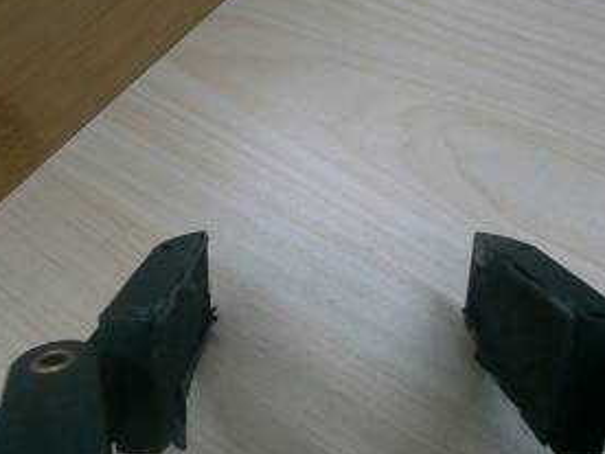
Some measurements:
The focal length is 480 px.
1. Depth of point (318, 253) from the viewer?
117 mm.
2. Depth of point (435, 18) from the viewer?
162 mm.
3. Depth of point (527, 141) from the viewer?
135 mm.
4. Depth of point (340, 53) from the viewer?
153 mm.
5. Depth of point (134, 437) from the viewer?
66 mm.
6. Depth of point (222, 156) from the viewer?
131 mm.
